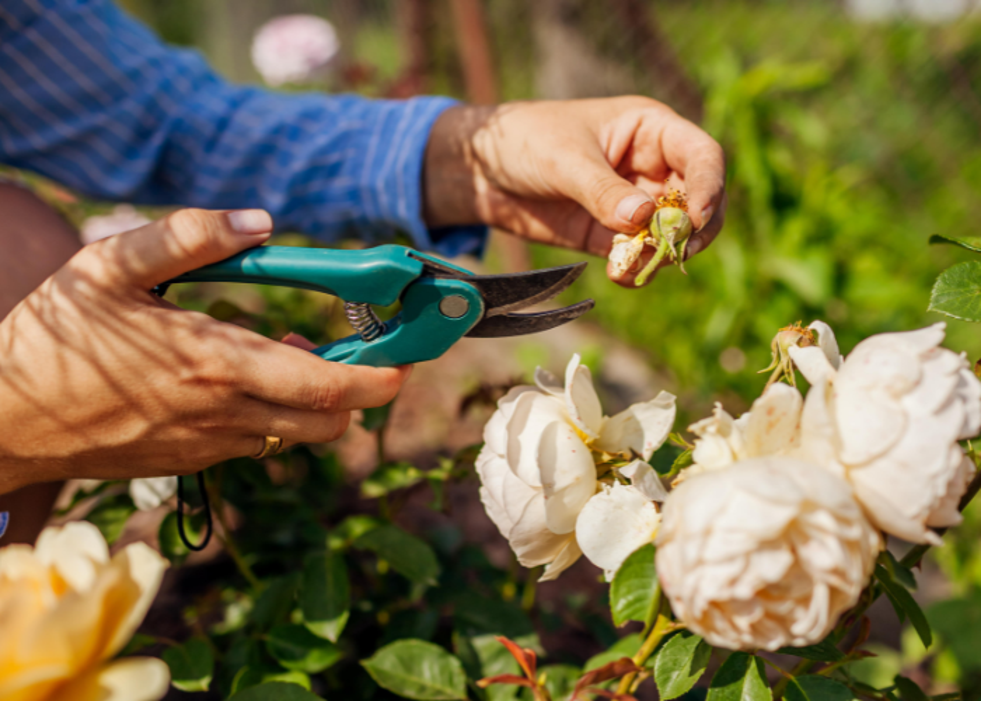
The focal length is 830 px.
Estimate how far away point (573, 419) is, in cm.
26.9
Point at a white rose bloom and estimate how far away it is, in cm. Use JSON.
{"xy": [558, 459], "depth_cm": 26.2}
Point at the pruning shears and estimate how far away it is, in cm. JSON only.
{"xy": [416, 292], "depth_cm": 32.7}
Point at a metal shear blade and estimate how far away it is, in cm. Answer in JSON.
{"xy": [519, 299], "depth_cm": 33.7}
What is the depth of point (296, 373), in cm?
31.3
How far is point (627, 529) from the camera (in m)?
0.254
